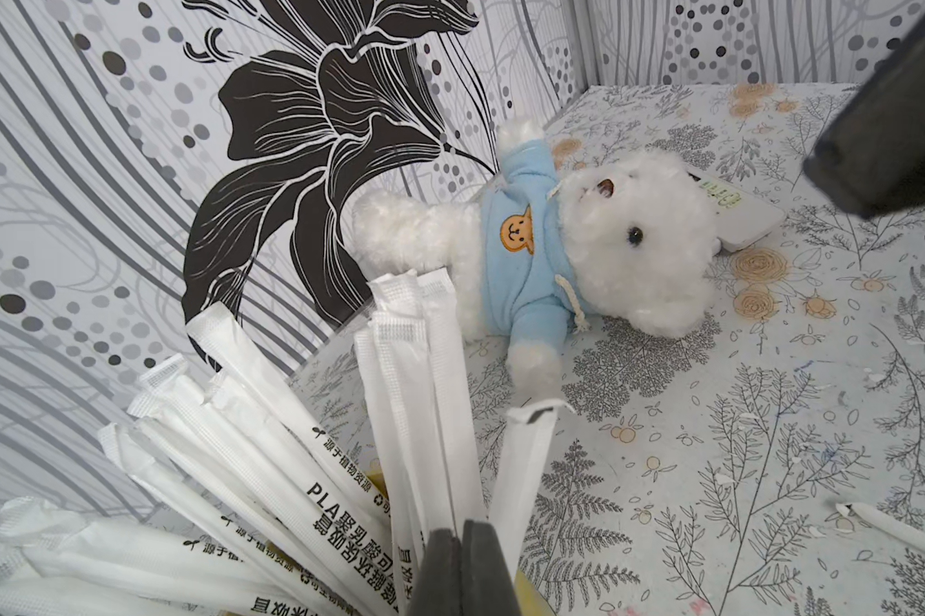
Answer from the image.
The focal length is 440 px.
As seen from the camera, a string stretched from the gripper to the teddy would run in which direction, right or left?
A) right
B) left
A
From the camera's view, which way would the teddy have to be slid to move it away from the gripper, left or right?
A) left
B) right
B
